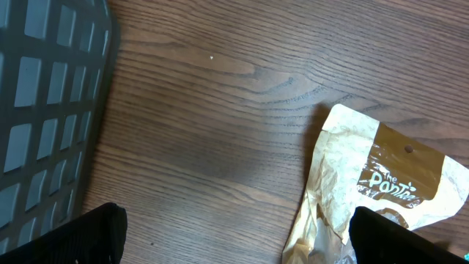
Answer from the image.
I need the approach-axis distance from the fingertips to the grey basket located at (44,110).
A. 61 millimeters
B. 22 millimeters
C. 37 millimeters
A. 61 millimeters
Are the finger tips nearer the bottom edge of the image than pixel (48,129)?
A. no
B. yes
B. yes
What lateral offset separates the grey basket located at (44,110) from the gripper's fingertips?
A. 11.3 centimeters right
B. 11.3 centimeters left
B. 11.3 centimeters left
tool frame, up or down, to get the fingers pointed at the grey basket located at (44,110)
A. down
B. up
B. up
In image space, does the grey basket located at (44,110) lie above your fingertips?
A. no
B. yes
B. yes
